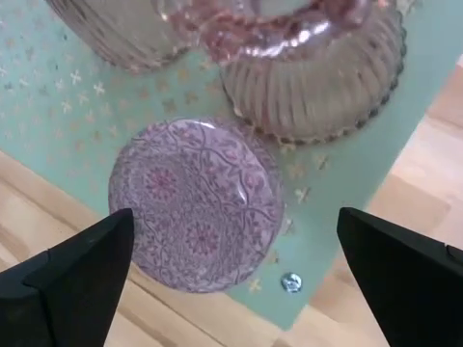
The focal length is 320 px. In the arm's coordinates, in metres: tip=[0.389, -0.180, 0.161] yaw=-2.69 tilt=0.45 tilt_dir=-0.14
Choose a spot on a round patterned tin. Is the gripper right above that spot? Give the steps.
Round patterned tin: at (195, 179)
Going straight down, the gripper lands at: (245, 226)
Error right in the picture: about -0.013 m
Error up in the picture: about 0.017 m
Picture right, in the arm's axes = (cos(yaw), sin(yaw)) = (cos(-2.69), sin(-2.69)) = (-0.900, -0.436)
Picture up, in the arm's axes = (-sin(yaw), cos(yaw)) = (0.436, -0.900)
Move = error right * picture right + error up * picture up = -0.013 * (-0.900, -0.436) + 0.017 * (0.436, -0.900) = (0.019, -0.010) m
New position = tip + move = (0.389, -0.180) + (0.019, -0.010) = (0.408, -0.190) m
Length of the move = sqrt(0.019^2 + (-0.010)^2) = 0.021 m
Lined up (within 0.02 m)? 0.021 >= 0.02, so no
